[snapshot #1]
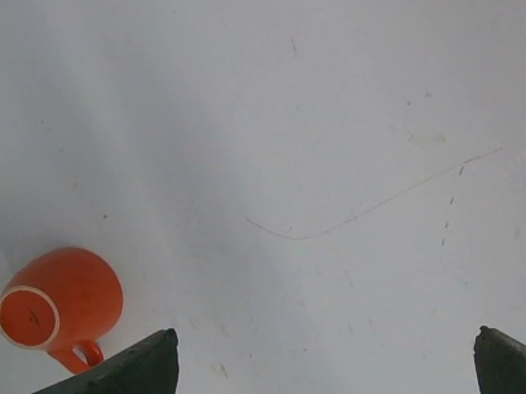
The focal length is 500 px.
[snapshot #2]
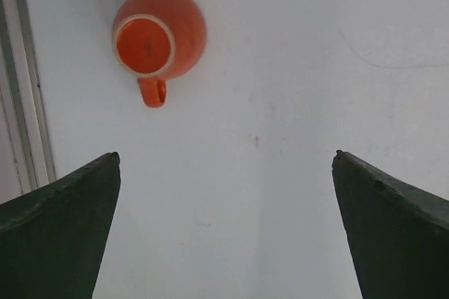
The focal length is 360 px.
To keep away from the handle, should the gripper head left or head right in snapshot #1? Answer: Right
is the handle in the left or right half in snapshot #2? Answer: Left
